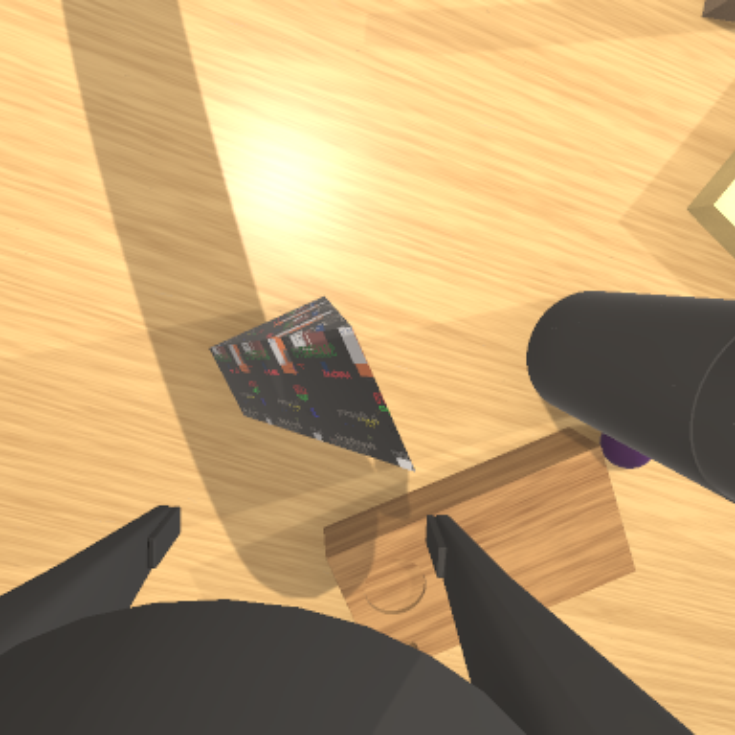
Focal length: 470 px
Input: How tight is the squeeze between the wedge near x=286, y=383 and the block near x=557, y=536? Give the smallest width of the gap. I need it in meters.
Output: roughly 0.11m
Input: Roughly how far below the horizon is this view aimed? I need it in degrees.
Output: roughly 76°
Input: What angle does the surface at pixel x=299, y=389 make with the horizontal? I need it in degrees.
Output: roughly 65°
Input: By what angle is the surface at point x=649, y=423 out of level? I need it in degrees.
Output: roughly 90°
